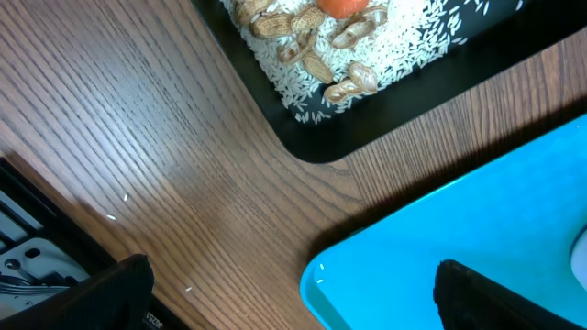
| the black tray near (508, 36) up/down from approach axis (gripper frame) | 6 centimeters up |
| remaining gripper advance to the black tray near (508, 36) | 12 centimeters |
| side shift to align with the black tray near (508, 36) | 12 centimeters to the right |
